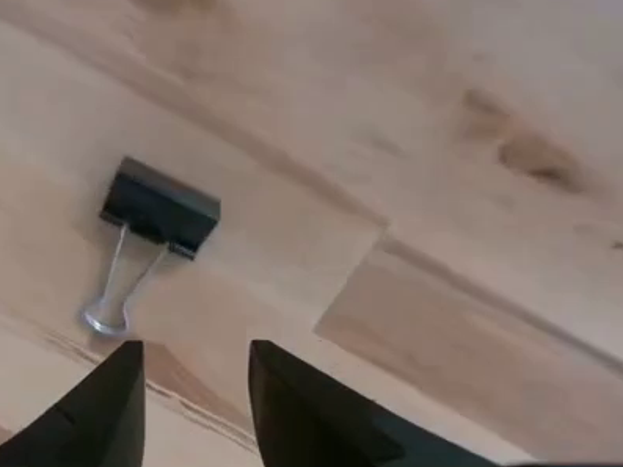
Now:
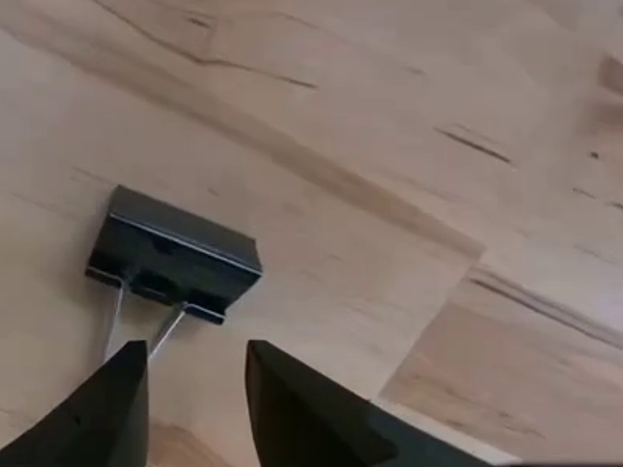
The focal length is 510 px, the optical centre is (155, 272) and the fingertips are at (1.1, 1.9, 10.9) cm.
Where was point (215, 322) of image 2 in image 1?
[189, 258]
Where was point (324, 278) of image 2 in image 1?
[269, 232]
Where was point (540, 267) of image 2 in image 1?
[432, 237]
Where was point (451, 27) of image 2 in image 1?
[360, 61]
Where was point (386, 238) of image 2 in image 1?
[316, 208]
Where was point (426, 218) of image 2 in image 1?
[346, 195]
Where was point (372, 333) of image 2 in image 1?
[304, 279]
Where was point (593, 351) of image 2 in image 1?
[475, 308]
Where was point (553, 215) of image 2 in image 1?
[438, 199]
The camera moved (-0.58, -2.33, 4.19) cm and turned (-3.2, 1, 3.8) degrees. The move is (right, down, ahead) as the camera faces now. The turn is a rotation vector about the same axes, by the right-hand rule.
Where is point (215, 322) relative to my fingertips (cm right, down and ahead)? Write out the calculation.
Match in image 1: (189, 258)
Lens distortion: small
Corrected for the turn = (189, 258) rotated by (3.2, -1, -3.8) degrees = (178, 228)
Disparity in y = 228 - 322 = -94 px
Pixels from centre = 228 - 272 = -44 px
Depth = (focal length × move down - pixels from centre × move ahead) / disparity = (510 × (-2.33) - (-44) × 4.19) / (-94) = (-1188.3 - (-184.36)) / (-94) = -1003.94 / (-94) = 10.7 cm
Right of the camera = (x - centre x) × depth / focal length = (215 - 155) × 10.7 / 510 = 1.3 cm
Down from the camera = (y - centre y) × depth / focal length = (322 - 272) × 10.7 / 510 = 1.0 cm
From the fingertips = (right, down, depth) - fingertips = (1.3, 1.0, 10.7) - (1.1, 1.9, 10.9) = (0.2, -0.9, -0.2) cm
Between the fingers? yes
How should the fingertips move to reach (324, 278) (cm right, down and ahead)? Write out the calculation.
Match in image 1: (269, 232)
Lens distortion: small
Corrected for the turn = (269, 232) rotated by (3.2, -1, -3.8) degrees = (257, 196)
Disparity in y = 196 - 278 = -82 px
Pixels from centre = 196 - 272 = -76 px
Depth = (focal length × move down - pixels from centre × move ahead) / disparity = (510 × (-2.33) - (-76) × 4.19) / (-82) = (-1188.3 - (-318.44)) / (-82) = -869.86 / (-82) = 10.6 cm
Right of the camera = (x - centre x) × depth / focal length = (324 - 155) × 10.6 / 510 = 3.5 cm
Down from the camera = (y - centre y) × depth / focal length = (278 - 272) × 10.6 / 510 = 0.1 cm
From the fingertips = (right, down, depth) - fingertips = (3.5, 0.1, 10.6) - (1.1, 1.9, 10.9) = (2.4, -1.8, -0.3) cm
Between the fingers? maybe
